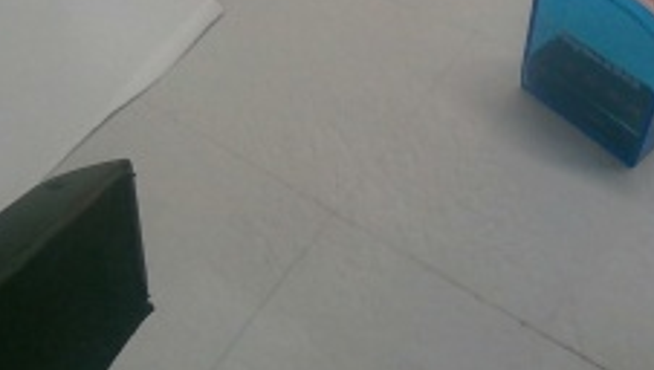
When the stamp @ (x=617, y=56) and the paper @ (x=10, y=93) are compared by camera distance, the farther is the paper.
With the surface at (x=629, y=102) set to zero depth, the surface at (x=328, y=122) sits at 0.053 metres.
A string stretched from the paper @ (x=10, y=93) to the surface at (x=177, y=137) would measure 0.082 metres.
